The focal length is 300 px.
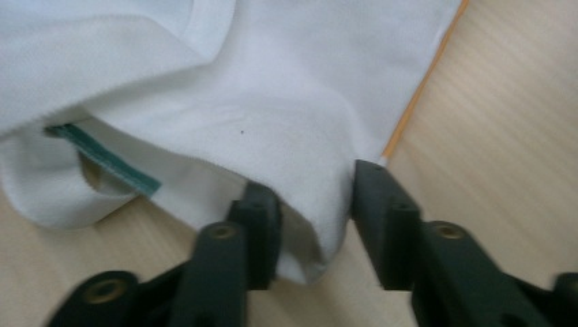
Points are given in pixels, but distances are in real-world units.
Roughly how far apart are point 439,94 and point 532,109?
2.07 inches

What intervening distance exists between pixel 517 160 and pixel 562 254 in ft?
0.154

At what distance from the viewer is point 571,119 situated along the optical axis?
0.162 meters

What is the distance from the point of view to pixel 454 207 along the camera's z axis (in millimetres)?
140

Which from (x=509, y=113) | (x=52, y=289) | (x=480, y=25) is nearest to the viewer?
(x=52, y=289)

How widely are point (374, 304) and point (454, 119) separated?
0.343ft

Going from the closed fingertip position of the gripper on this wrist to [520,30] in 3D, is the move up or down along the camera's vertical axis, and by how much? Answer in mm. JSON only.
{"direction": "up", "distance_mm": 91}

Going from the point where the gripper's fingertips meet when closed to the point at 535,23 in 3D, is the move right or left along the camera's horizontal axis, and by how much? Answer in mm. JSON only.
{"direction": "right", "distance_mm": 150}

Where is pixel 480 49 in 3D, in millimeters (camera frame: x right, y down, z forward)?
(117, -69, 179)

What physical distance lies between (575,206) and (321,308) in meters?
0.133

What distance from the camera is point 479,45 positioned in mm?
180

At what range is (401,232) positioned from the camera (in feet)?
0.236

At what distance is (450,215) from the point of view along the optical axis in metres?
0.136

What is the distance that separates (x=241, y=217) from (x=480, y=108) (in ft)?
0.503

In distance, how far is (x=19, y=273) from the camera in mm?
124

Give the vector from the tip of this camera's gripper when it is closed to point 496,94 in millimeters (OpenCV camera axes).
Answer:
(109, -46, 54)

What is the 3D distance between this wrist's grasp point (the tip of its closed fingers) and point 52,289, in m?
0.117

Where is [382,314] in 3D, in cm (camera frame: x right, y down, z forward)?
(4.0, 6.4, 12.5)

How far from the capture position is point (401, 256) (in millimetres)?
73

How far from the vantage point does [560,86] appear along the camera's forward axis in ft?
0.560

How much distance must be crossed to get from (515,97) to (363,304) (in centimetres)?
14.4

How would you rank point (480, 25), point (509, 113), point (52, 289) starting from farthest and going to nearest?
point (480, 25)
point (509, 113)
point (52, 289)

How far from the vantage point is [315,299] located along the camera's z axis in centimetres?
12.6

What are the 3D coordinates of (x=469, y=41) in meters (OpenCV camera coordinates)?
(0.111, -0.075, 0.180)

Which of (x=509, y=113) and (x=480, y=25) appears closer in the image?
(x=509, y=113)

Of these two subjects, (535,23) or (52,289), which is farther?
(535,23)

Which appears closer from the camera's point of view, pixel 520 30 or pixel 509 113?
pixel 509 113
